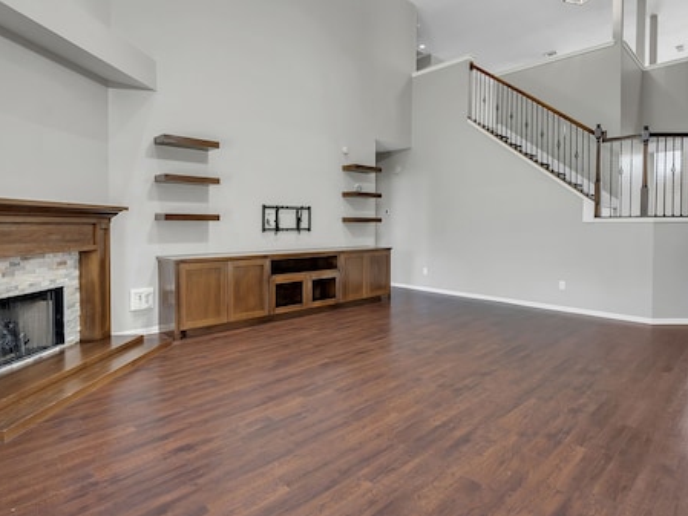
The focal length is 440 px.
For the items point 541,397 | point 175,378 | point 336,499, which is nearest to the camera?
point 336,499

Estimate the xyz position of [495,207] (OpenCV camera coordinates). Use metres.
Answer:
(2.26, -0.75, 6.25)

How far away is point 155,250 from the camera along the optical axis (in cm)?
486

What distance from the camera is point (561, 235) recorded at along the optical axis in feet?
18.2

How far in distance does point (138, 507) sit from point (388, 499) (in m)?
1.03

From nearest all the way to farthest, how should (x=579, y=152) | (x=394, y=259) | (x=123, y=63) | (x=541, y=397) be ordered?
(x=541, y=397) < (x=123, y=63) < (x=579, y=152) < (x=394, y=259)

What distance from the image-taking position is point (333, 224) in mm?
6531

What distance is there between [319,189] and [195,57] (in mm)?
2245

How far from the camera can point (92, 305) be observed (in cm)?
422

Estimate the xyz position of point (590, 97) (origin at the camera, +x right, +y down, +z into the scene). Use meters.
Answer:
(3.93, -2.57, 6.51)

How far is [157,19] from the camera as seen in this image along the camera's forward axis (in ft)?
15.2

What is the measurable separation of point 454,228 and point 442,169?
1013 millimetres

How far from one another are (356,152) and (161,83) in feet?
9.53

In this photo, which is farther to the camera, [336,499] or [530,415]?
[530,415]

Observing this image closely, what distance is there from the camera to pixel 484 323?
16.2 ft

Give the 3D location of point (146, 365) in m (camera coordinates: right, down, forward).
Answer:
(-1.63, 0.89, 3.88)

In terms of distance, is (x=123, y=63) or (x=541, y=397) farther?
(x=123, y=63)

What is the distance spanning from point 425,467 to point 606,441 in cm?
103

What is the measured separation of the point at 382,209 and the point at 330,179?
192 centimetres

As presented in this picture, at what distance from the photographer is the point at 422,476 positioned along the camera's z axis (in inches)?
80.1

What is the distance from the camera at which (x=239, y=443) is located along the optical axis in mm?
2448

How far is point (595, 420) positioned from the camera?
2514 mm

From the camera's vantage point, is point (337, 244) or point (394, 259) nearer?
point (337, 244)
